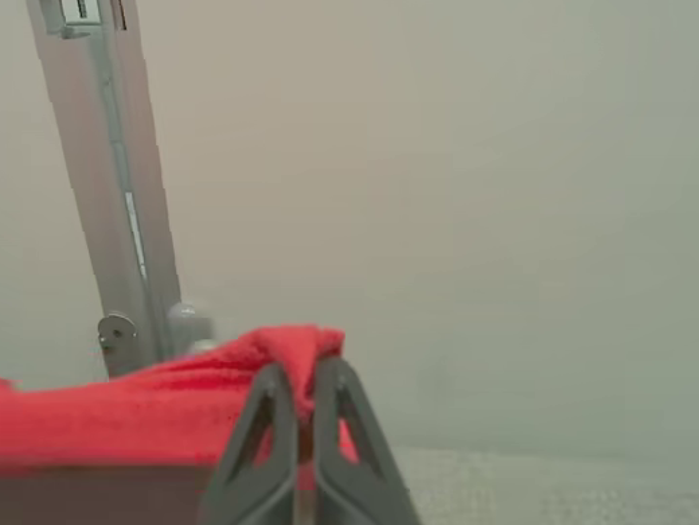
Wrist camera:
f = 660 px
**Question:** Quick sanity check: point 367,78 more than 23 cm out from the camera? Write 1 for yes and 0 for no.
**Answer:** 1

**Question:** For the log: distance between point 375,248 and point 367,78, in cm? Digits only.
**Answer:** 12.8

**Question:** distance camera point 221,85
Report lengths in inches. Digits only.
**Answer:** 19.1

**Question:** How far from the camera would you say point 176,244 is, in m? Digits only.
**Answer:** 0.541

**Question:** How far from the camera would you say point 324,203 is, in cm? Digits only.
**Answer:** 51.9

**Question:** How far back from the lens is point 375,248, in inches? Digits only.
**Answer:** 20.9

